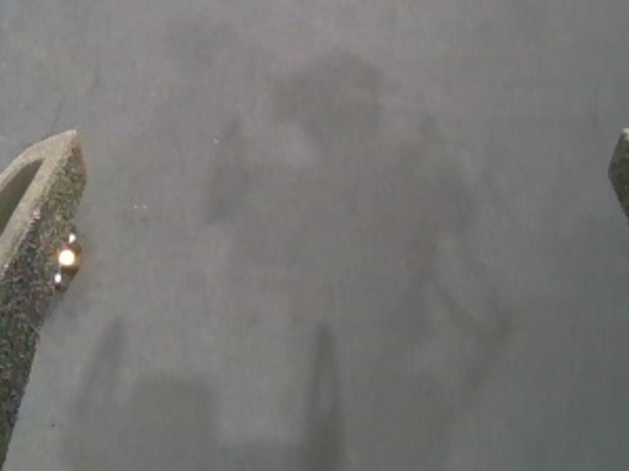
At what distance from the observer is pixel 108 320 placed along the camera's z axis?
33.9 cm

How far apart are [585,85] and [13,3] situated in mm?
337

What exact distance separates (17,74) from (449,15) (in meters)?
0.250

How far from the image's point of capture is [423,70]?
398mm

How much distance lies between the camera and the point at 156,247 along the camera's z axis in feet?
1.147

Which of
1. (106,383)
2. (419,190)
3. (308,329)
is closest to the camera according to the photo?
(106,383)

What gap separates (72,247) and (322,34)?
7.19 inches

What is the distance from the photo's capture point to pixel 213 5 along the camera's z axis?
378 mm

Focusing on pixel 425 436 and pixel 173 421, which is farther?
pixel 425 436

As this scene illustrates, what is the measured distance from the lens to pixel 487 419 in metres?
0.371

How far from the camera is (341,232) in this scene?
372 millimetres

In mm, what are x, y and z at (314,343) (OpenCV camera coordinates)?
(-1, 55, 359)

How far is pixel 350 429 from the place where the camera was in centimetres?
35.5

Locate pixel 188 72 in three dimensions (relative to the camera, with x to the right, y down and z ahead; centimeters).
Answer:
(-7.0, -9.0, 36.8)

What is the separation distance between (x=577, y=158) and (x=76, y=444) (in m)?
0.316

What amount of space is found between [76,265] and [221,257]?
7.3cm

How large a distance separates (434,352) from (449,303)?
0.027 meters

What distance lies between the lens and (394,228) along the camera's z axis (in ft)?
1.240

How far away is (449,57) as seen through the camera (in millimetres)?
403

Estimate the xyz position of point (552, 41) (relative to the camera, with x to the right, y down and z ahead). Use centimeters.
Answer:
(14.6, -12.1, 41.9)

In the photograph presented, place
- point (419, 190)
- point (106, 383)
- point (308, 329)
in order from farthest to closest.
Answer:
1. point (419, 190)
2. point (308, 329)
3. point (106, 383)

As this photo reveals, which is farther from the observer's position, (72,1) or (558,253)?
(558,253)
